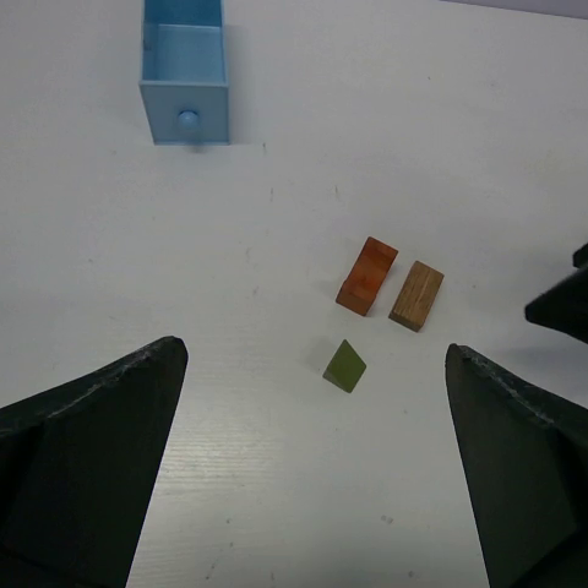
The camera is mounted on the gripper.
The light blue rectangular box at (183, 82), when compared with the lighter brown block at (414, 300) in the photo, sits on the left.
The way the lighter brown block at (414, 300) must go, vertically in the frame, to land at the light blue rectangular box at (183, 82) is up.
